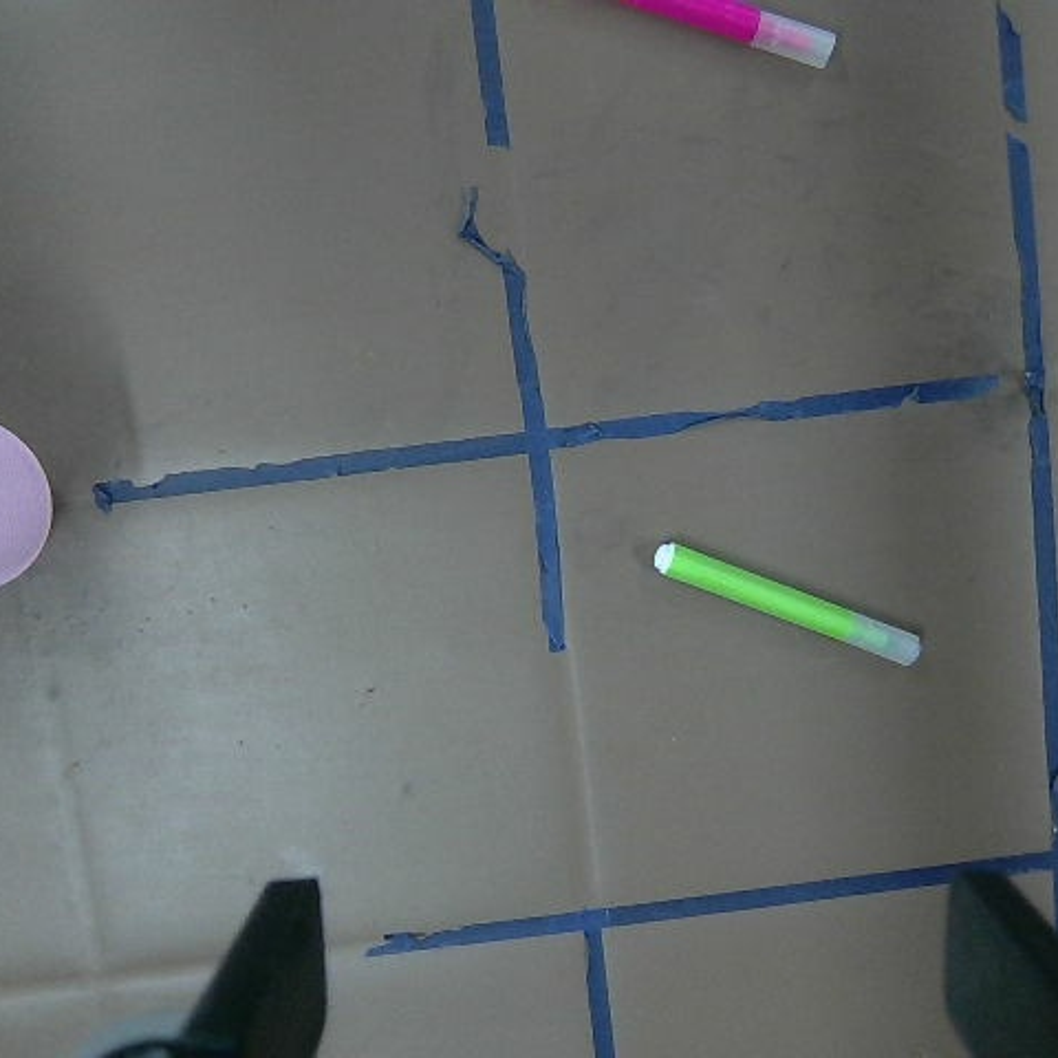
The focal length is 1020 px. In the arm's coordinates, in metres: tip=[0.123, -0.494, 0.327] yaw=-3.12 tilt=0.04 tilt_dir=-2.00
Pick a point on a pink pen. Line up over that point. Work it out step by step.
Pink pen: pixel (765, 31)
Where the gripper would land: (569, 612)
Error right in the picture ≈ 0.092 m
Error up in the picture ≈ 0.262 m
Picture right, in the arm's axes = (cos(yaw), sin(yaw)) = (cos(-3.12), sin(-3.12)) = (-1.000, -0.022)
Picture up, in the arm's axes = (-sin(yaw), cos(yaw)) = (0.022, -1.000)
Move = error right × picture right + error up × picture up = 0.092 × (-1.000, -0.022) + 0.262 × (0.022, -1.000) = (-0.086, -0.264) m
New position = tip + move = (0.123, -0.494) + (-0.086, -0.264) = (0.037, -0.758) m
Length of the move = √((-0.086)² + (-0.264)²) = 0.278 m
Lined up already (within 0.02 m)? 0.278 ≥ 0.02, so no
